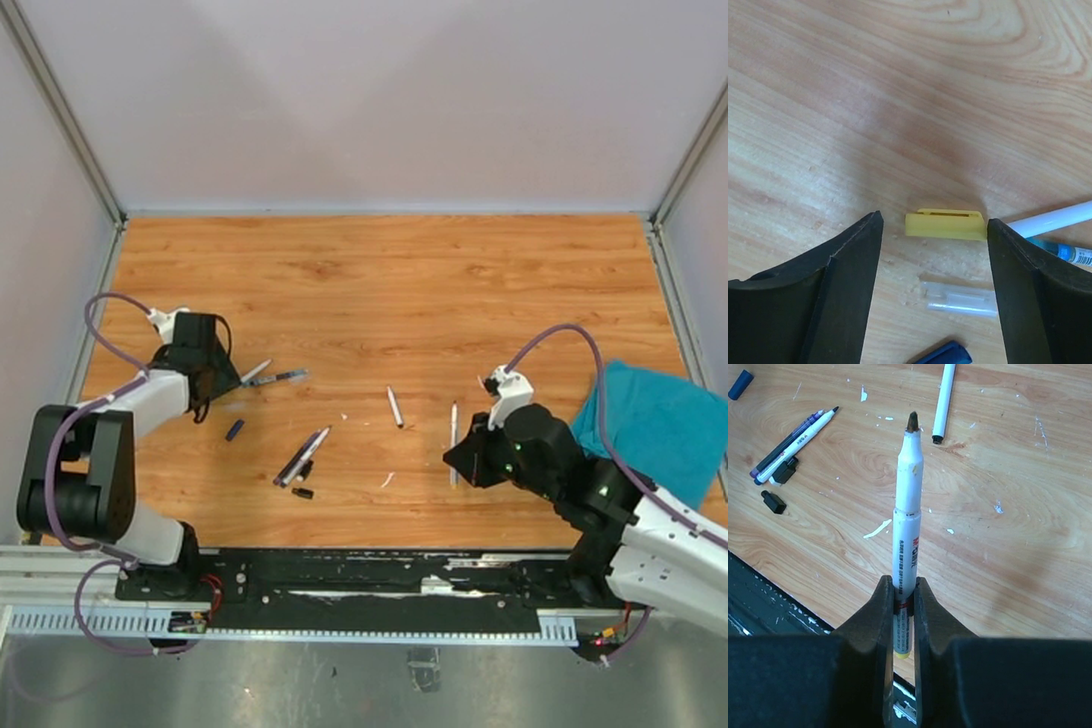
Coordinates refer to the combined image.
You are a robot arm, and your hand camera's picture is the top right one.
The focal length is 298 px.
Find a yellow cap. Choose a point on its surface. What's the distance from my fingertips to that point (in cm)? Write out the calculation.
Where the fingertips would meet: at (932, 221), depth: about 14.9 cm
Yellow cap: at (944, 225), depth: about 14.8 cm
Forward = object depth - fingertip depth = 14.8 - 14.9 = -0.1 cm
Right of the fingertips: about 0.6 cm
Down from the fingertips: about 0.2 cm
Distance = sqrt(forward^2 + right^2 + down^2) = sqrt((-0.1)^2 + 0.6^2 + 0.2^2) = 0.6 cm
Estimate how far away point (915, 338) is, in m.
0.17
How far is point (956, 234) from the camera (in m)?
0.15
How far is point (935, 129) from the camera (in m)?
0.14
